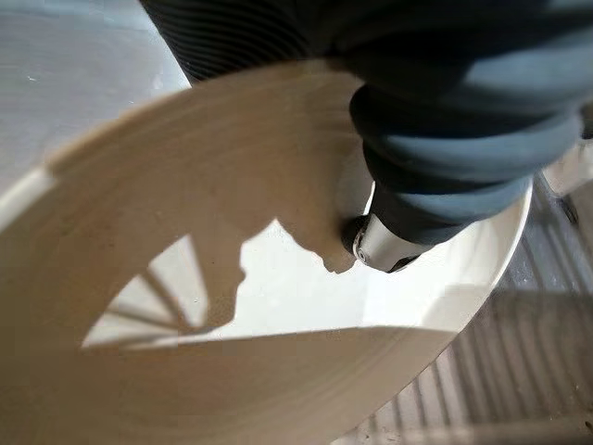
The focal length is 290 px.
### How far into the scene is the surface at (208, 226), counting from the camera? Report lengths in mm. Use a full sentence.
The surface at (208, 226) lies at roughly 105 millimeters from the camera.

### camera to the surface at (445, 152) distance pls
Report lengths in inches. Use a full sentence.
From the lens, the surface at (445, 152) is about 2.2 inches away.

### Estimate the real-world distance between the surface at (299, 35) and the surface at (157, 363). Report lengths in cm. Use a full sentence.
The vector from the surface at (299, 35) to the surface at (157, 363) has a length of 12.0 centimeters.

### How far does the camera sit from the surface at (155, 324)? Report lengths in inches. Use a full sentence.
Looking through the camera, the surface at (155, 324) is about 4.4 inches away.

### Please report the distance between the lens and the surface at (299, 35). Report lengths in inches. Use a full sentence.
Seen from the camera, the surface at (299, 35) lies at a depth of 2.6 inches.

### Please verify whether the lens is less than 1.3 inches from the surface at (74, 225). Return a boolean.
False

